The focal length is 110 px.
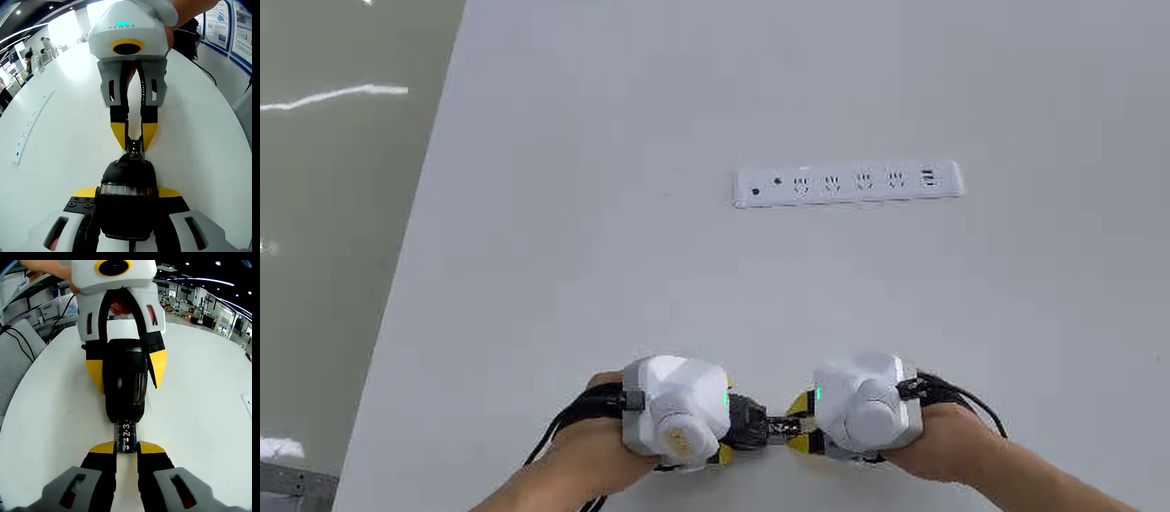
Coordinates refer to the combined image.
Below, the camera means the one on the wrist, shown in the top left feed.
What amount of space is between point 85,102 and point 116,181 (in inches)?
9.16

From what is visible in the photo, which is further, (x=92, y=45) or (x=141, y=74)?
(x=141, y=74)

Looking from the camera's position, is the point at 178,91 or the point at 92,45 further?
the point at 178,91

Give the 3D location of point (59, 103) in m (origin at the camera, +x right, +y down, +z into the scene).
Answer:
(-0.198, -0.070, 0.282)

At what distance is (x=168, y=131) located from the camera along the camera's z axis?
0.183 metres

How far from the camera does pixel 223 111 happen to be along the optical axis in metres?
0.198

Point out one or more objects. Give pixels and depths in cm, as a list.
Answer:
- black tape measure [128, 210]: 5.6 cm

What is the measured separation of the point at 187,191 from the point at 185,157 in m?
0.054

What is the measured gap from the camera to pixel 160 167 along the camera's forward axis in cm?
14.9

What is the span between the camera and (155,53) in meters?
0.087

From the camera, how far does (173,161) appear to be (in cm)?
15.1

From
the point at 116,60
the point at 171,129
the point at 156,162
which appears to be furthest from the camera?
the point at 171,129

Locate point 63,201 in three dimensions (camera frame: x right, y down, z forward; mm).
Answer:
(-102, 118, 128)

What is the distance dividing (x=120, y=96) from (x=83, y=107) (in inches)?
5.76

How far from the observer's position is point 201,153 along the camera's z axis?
150 millimetres

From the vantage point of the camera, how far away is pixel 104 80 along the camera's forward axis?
133 millimetres

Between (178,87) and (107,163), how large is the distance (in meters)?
0.250

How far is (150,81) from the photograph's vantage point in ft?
0.417
